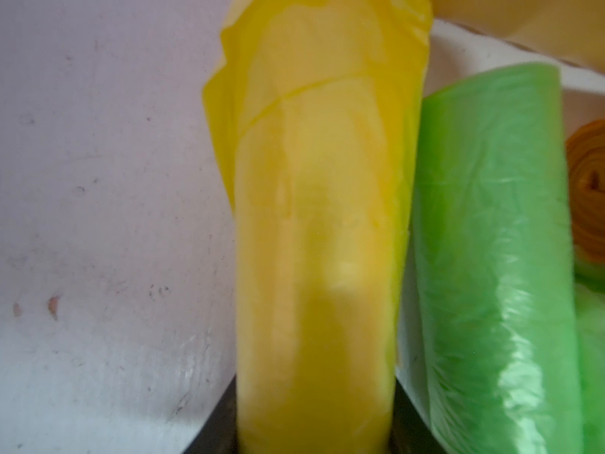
**Is the slim green roll at <494, 255> at less than 40 mm from the camera?**
No

**Work out how far the point at <537, 436> is from the camera's viewpoint. In mm, please.**
Roughly 70 mm.

**How far back from the lens is the point at <601, 185> in mm?**
About 84 mm from the camera.

**Of the point at <123, 323> and the point at <427, 185>, which lies nearer to the camera?**
The point at <427, 185>.

**How far does the point at <524, 375> lie from the point of view of this shot in mm?**
Approximately 69 mm.

